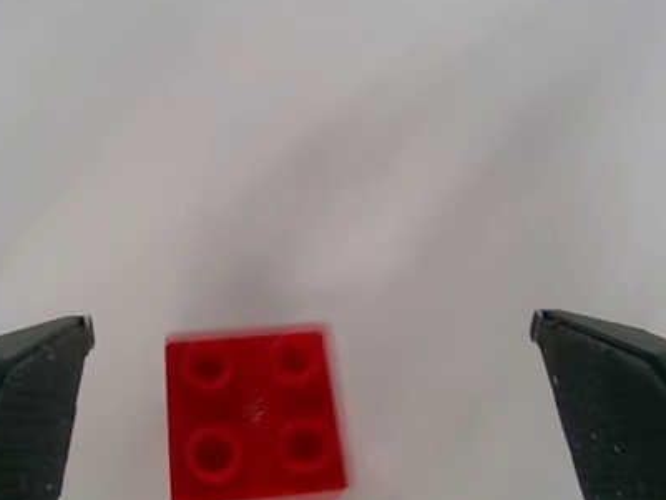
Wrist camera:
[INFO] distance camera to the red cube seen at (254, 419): 11.9 cm
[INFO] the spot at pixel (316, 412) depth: 12.1 cm
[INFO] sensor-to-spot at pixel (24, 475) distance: 7.2 cm
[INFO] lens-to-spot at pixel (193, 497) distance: 11.1 cm
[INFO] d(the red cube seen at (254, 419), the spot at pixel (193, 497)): 1.7 cm
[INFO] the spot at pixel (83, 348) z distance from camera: 10.0 cm
